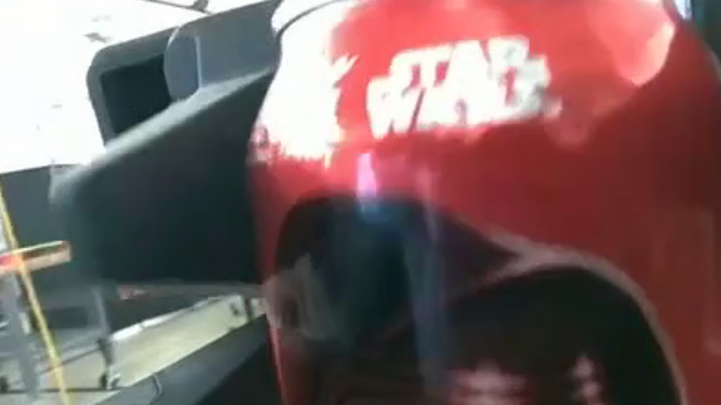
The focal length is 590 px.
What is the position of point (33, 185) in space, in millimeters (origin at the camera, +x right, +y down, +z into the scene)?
(-2443, -124, 4868)

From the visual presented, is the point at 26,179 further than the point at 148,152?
Yes

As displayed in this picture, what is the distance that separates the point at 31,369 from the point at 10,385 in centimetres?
18.2

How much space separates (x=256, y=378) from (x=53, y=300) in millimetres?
4771

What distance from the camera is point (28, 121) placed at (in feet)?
15.87

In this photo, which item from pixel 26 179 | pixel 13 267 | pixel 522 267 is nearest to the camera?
pixel 522 267

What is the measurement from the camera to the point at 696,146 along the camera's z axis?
0.185ft

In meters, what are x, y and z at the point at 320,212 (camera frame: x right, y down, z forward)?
(-0.004, 0.001, 0.063)

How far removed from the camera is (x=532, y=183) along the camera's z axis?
0.06 meters

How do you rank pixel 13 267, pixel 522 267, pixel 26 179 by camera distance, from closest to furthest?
pixel 522 267, pixel 13 267, pixel 26 179

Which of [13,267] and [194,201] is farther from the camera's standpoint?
[13,267]

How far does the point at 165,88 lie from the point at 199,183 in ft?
0.26

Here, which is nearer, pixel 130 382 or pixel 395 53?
pixel 395 53

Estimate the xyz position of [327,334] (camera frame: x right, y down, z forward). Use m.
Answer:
(-0.003, 0.014, 0.065)

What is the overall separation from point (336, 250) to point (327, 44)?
0.02 metres

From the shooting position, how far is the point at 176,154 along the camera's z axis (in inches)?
2.89

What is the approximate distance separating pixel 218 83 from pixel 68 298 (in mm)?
4768

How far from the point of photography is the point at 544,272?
55 mm

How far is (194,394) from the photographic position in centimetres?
7.1

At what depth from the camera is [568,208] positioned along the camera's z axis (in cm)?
5.4

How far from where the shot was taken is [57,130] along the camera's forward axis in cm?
493.3

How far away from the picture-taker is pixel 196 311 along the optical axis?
18.213 feet
